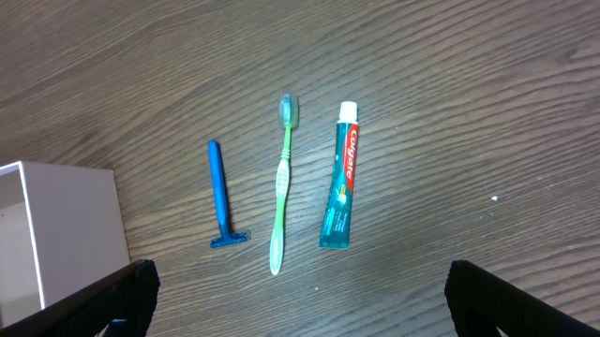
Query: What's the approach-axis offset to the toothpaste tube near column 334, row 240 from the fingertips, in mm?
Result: Approx. 170 mm
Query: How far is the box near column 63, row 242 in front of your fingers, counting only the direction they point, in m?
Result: Approx. 0.158 m
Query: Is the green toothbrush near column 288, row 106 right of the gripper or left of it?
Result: Left
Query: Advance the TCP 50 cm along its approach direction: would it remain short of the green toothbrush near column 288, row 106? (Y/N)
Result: N
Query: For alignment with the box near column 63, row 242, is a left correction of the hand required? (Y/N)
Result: Y
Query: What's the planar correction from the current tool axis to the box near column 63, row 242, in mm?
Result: Left 225 mm and down 114 mm
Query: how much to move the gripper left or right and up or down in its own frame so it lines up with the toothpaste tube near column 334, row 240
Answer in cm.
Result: Right 3.5 cm and down 11.7 cm
